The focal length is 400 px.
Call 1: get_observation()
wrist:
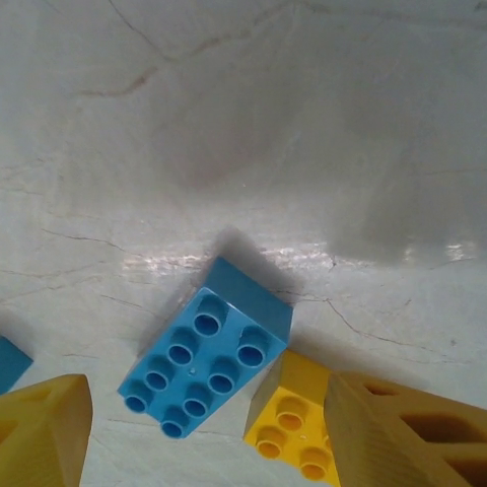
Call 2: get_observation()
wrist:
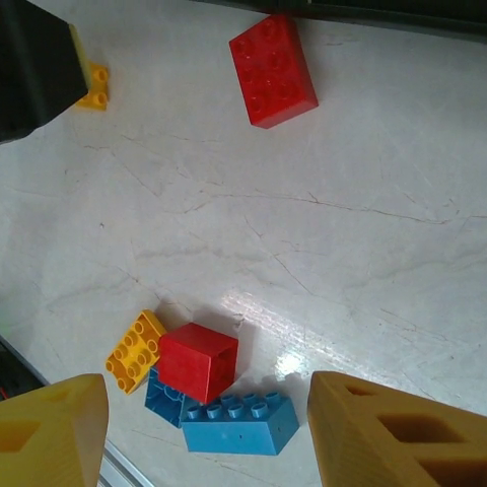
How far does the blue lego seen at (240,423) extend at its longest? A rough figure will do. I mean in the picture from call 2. 3 inches
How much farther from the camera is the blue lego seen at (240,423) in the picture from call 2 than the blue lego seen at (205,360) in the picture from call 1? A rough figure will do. 4 inches
